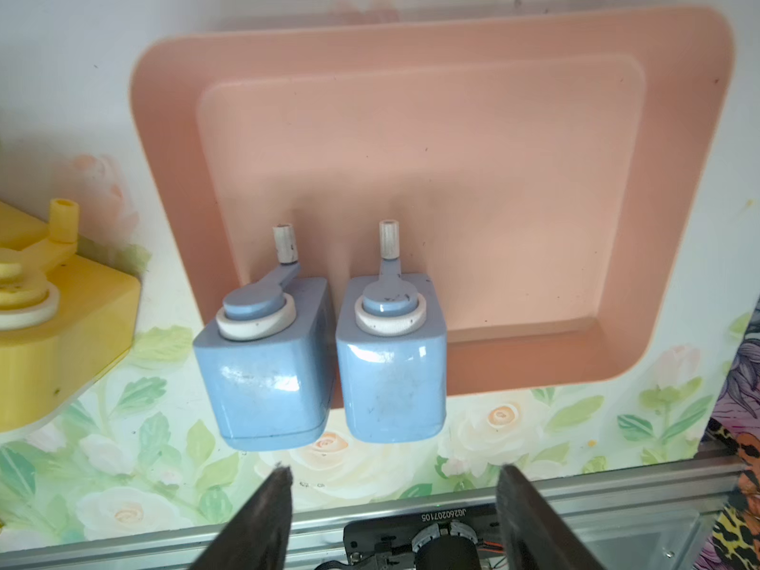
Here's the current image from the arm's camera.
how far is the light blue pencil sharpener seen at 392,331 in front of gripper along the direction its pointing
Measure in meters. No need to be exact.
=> Approximately 0.06m.
